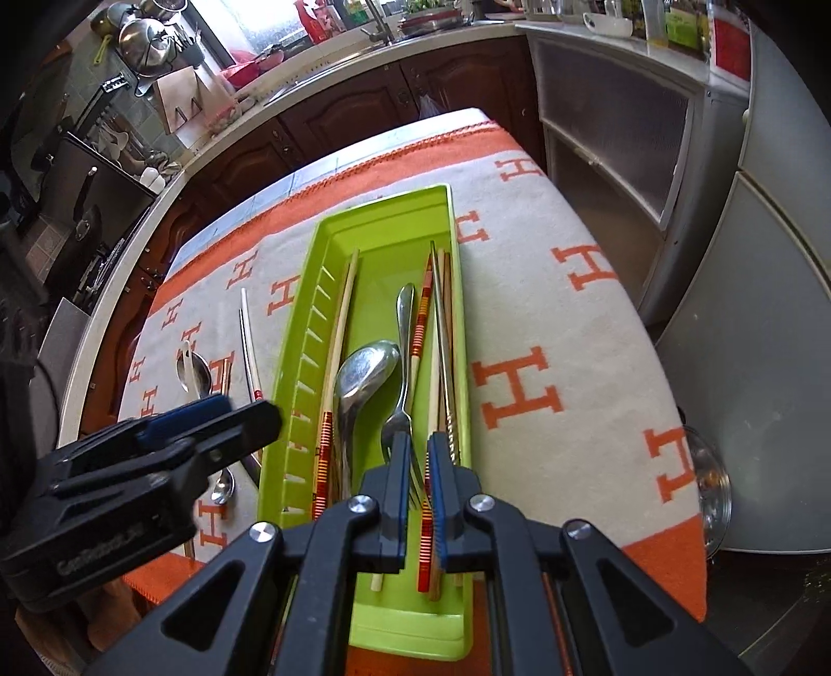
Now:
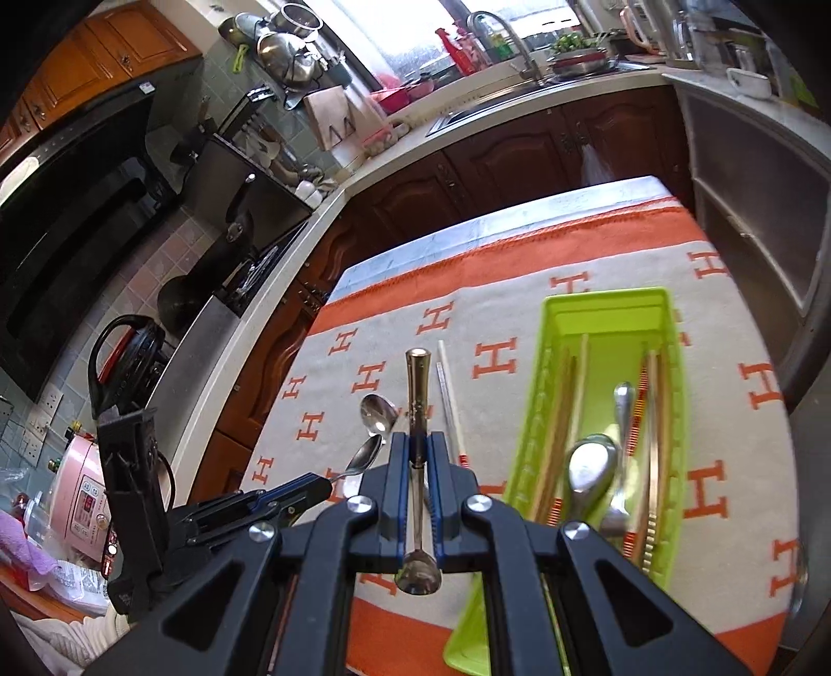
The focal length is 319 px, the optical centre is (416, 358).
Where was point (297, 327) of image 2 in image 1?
[142, 313]
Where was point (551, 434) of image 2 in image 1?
[331, 350]
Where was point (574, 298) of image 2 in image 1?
[350, 213]
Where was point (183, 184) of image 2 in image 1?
[41, 191]
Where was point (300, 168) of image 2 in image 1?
[147, 155]
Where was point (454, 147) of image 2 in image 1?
[288, 113]
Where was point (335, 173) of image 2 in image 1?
[180, 155]
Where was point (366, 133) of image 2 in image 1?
[212, 111]
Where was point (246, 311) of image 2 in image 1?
[95, 306]
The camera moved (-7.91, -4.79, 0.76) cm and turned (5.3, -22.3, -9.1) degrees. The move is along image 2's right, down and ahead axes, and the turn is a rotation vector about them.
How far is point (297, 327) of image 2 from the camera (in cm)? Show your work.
Match in image 1: (142, 313)
Lens distortion: too large to triangulate
Depth by eye ≈ 71.9 cm
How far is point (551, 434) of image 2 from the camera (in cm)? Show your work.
Match in image 1: (331, 350)
Lens distortion: too large to triangulate
Depth by eye ≈ 23.4 cm
